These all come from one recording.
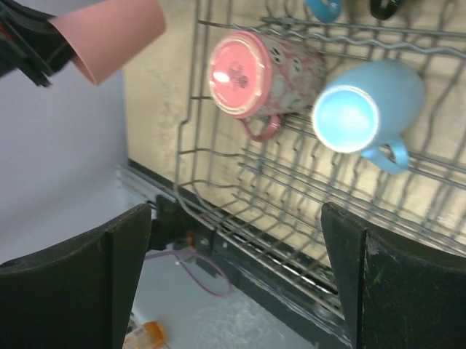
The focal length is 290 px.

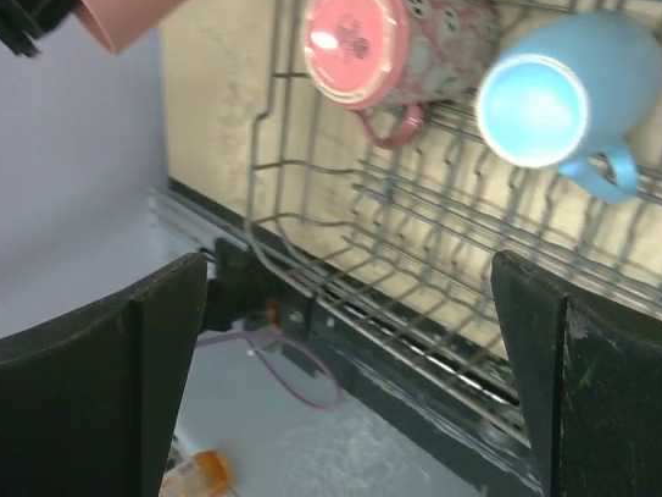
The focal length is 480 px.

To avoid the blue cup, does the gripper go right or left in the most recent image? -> left
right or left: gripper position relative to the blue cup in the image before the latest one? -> left
